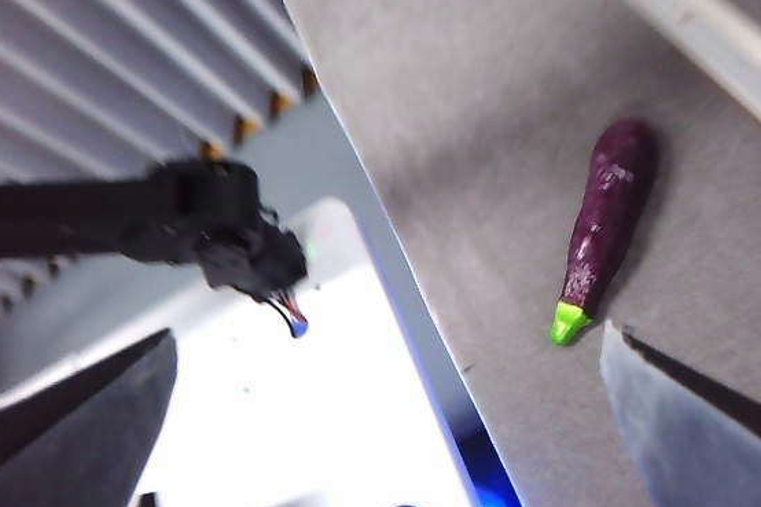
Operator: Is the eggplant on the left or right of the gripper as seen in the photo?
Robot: Right.
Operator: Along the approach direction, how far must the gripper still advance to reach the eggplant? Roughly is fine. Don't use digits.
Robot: Twenty-seven centimetres.
